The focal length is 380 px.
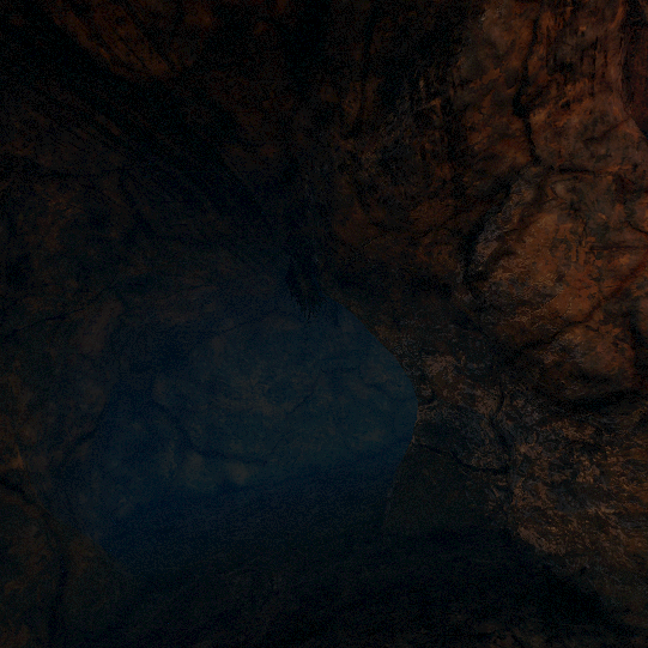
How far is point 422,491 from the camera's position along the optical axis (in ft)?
16.0

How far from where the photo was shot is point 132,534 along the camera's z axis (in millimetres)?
7158

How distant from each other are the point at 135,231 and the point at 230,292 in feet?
10.8

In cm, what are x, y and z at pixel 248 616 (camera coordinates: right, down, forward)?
(-74, 284, 368)

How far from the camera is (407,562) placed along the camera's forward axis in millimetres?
3890

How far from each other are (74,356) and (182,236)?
2.90 m

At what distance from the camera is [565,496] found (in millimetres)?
3223

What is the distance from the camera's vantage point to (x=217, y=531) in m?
6.34

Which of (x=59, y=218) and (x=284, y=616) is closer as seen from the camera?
(x=284, y=616)

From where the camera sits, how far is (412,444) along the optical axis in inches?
214

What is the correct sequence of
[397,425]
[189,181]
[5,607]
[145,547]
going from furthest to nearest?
[397,425] > [145,547] > [189,181] > [5,607]

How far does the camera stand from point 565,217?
119 inches

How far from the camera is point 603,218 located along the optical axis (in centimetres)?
299

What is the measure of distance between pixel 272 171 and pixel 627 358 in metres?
4.25

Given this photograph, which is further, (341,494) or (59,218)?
(341,494)

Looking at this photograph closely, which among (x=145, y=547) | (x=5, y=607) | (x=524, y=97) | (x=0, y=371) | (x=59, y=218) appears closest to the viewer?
(x=524, y=97)

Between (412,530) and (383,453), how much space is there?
18.5ft

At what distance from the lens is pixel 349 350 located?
37.5ft

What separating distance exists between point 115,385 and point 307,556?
590 cm

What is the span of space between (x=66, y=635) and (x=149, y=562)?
203cm

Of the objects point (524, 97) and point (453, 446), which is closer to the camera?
point (524, 97)

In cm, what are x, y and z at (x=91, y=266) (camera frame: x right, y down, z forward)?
(-337, -83, 545)

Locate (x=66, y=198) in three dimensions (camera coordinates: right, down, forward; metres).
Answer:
(-3.12, -1.52, 4.56)
